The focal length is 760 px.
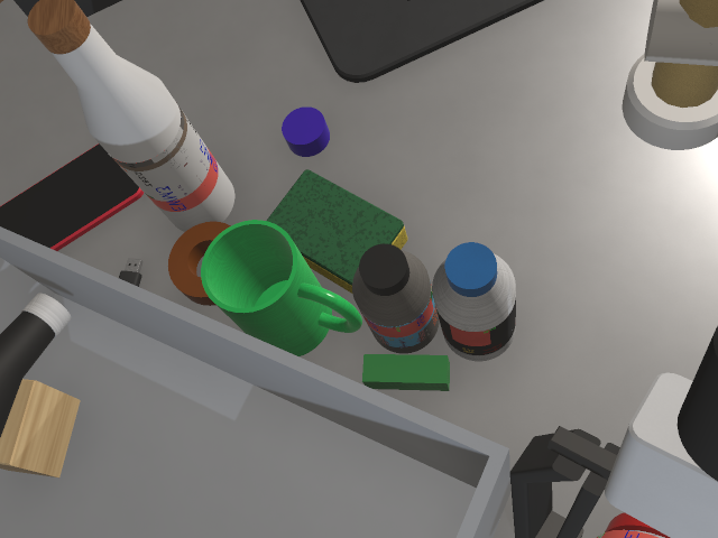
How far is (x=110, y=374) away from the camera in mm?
586

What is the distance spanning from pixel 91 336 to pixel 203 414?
0.120m

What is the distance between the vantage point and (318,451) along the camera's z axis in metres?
0.533

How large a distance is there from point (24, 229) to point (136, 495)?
0.259 m

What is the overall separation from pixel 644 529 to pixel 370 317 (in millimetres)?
197

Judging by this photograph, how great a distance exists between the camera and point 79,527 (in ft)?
1.782

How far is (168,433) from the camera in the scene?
0.558 meters

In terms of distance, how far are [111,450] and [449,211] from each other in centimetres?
31.3

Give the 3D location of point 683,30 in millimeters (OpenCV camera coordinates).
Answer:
(200, -147, 477)

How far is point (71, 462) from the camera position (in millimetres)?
563

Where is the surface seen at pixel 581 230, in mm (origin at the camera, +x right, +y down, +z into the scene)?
(163, -28, 564)

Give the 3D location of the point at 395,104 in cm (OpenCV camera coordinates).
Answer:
(3.0, -13.7, 63.7)

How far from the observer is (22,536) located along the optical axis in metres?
0.548

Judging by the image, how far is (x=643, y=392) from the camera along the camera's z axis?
0.512 m

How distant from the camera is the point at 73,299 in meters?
0.601

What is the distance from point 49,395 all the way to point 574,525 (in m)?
0.381

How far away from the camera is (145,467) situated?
0.551m
